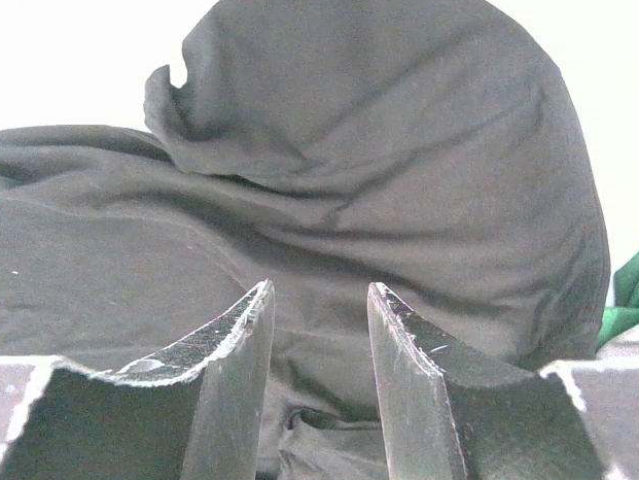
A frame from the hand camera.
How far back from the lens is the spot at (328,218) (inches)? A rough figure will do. 11 inches.
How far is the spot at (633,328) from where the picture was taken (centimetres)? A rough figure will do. 22 centimetres.
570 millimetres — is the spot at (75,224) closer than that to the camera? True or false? True.
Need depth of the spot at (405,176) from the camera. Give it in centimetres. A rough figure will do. 25 centimetres.
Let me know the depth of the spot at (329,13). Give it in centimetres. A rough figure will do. 22 centimetres.
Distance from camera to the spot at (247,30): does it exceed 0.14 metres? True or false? True.
